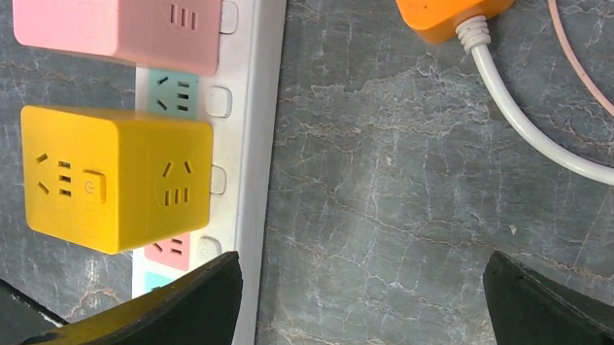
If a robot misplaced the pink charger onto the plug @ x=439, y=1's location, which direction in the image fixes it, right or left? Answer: Left.
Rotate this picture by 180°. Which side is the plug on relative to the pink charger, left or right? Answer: Left.
